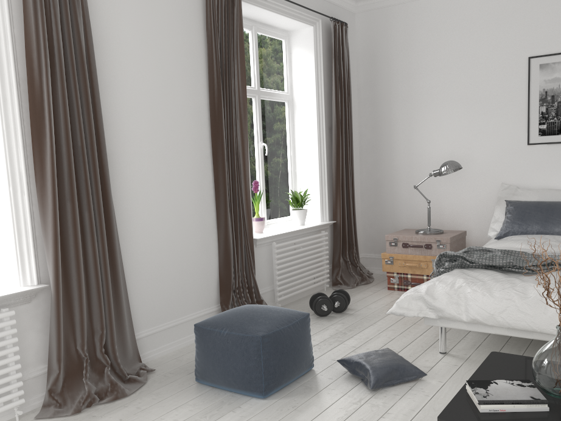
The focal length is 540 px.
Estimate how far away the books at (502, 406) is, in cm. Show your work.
Opposite edges: (469, 396), (547, 401)
Real span ≈ 30.8 cm
Apparent span = √((547 - 469)² + (401 - 396)²) = 78 px
Distance from the camera = focal length · real span / apparent span = 540 · 30.8 / 78 = 213.2 cm
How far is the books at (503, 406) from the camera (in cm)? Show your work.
Opposite edges: (469, 395), (549, 409)
Real span ≈ 32.1 cm
Apparent span = √((549 - 469)² + (409 - 395)²) = 81 px
Distance from the camera = focal length · real span / apparent span = 540 · 32.1 / 81 = 214.0 cm
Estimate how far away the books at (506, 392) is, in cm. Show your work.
Opposite edges: (466, 381), (547, 402)
Real span ≈ 33.0 cm
Apparent span = √((547 - 466)² + (402 - 381)²) = 84 px
Distance from the camera = focal length · real span / apparent span = 540 · 33.0 / 84 = 212.1 cm
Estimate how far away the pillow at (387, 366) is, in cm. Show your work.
Opposite edges: (337, 360), (426, 374)
Real span ≈ 53.2 cm
Apparent span = √((426 - 337)² + (374 - 360)²) = 90 px
Distance from the camera = focal length · real span / apparent span = 540 · 53.2 / 90 = 319.2 cm
